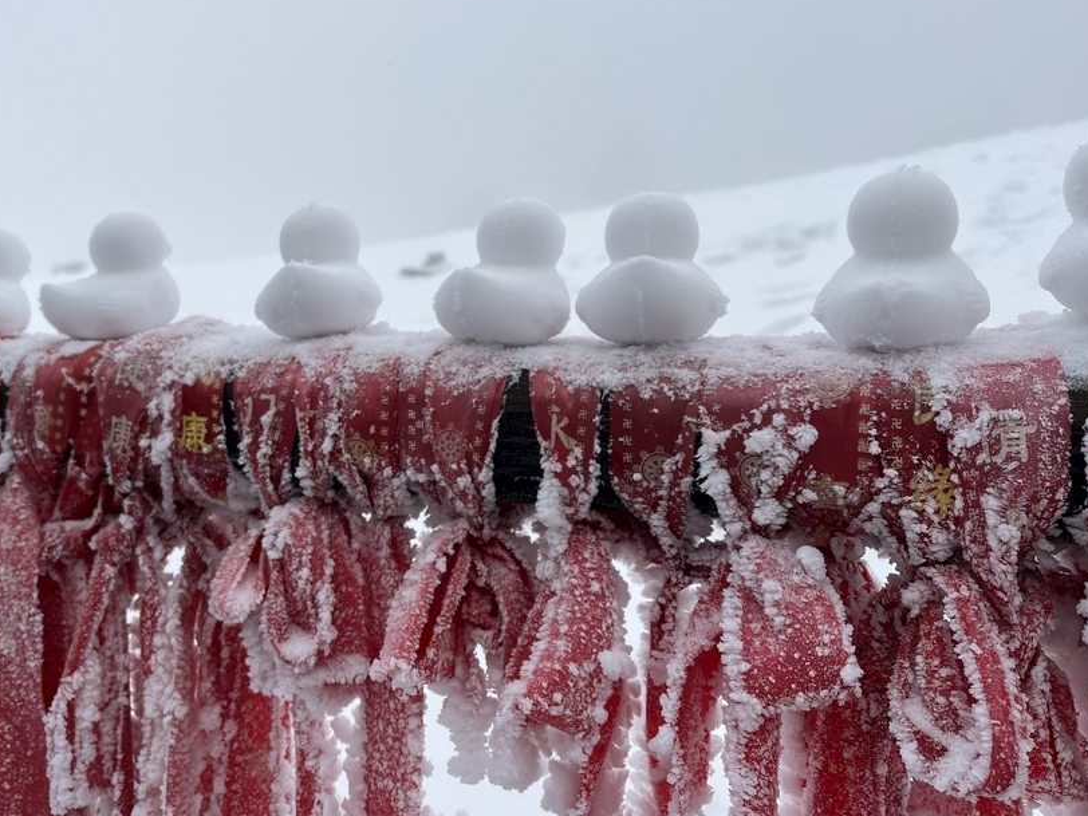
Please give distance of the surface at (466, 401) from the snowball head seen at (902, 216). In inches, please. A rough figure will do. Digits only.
7
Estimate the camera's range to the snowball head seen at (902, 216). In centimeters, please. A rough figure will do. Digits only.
34
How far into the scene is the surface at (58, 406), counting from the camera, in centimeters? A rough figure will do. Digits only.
46
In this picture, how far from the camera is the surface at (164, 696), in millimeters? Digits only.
431
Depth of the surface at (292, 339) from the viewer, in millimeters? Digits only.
445
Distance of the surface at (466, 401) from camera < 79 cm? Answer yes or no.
Yes.
